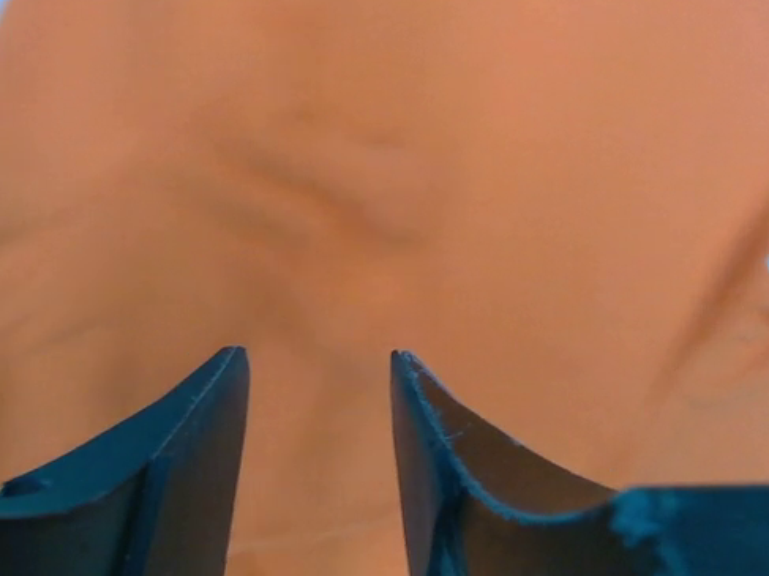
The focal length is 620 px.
1. Determine whether the gripper is lined up with the orange cloth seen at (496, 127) to a tolerance of 0.04 m.
no
2. how much further forward from the fingertips to the orange cloth
Measure in m.
0.119 m
